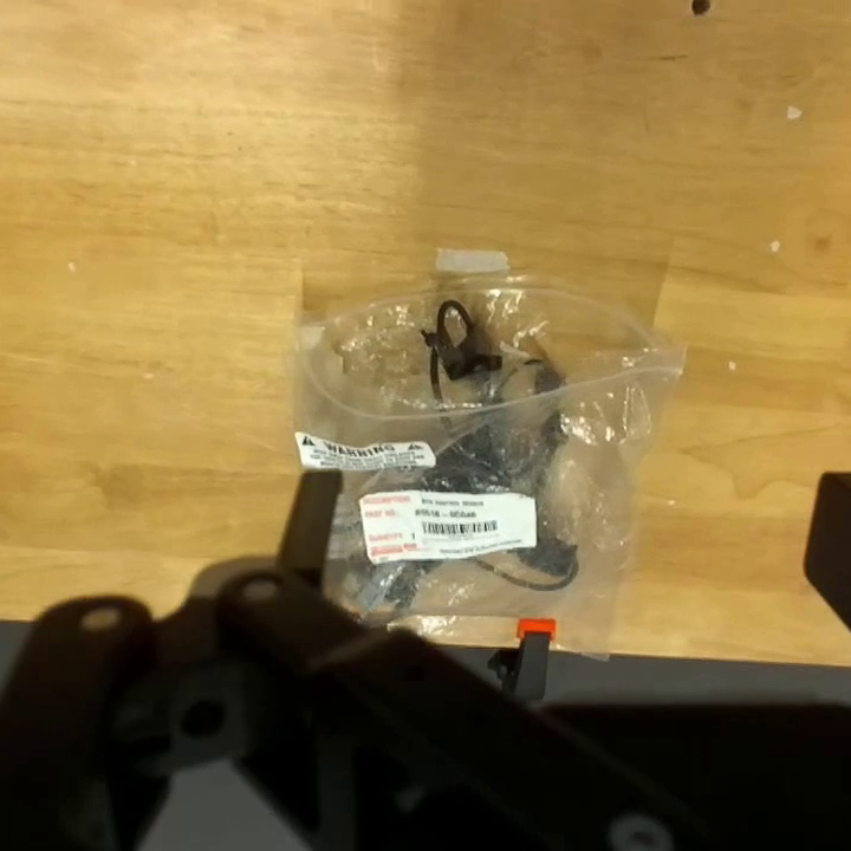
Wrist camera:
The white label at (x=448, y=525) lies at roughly 22 in from the camera.
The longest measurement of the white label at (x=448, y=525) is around 5 in.
